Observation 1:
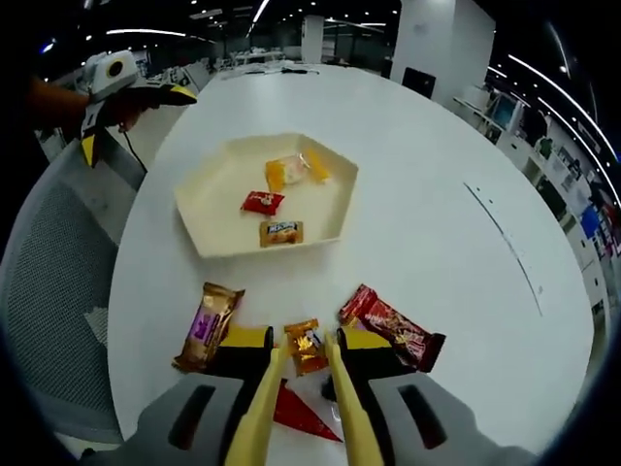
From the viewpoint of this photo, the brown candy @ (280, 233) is 7.6 in away.
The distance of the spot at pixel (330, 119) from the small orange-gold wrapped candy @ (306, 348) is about 17.1 in.
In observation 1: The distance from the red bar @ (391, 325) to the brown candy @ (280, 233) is 5.1 in.
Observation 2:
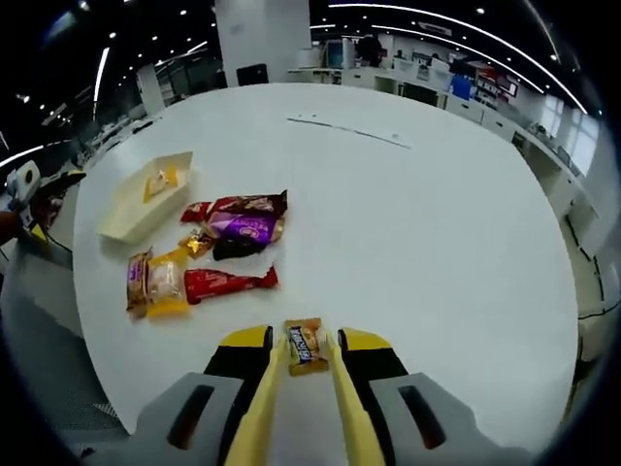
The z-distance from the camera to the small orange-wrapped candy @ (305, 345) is 4.9 in.
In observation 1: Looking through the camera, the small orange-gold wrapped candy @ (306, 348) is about 5.4 in away.
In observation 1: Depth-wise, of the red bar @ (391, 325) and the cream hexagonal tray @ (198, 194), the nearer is the red bar.
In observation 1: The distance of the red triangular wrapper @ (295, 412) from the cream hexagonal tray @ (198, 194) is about 9.9 in.
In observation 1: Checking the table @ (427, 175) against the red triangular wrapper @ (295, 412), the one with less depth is the red triangular wrapper.
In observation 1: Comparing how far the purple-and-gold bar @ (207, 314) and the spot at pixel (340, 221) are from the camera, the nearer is the purple-and-gold bar @ (207, 314).
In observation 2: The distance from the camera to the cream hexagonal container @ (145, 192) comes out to 10.6 in.
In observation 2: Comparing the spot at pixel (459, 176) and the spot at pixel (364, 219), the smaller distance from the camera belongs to the spot at pixel (364, 219).
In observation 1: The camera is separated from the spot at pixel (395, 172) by 11.4 in.
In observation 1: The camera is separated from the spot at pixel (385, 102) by 22.1 in.
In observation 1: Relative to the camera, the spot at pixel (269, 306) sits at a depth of 6.5 in.
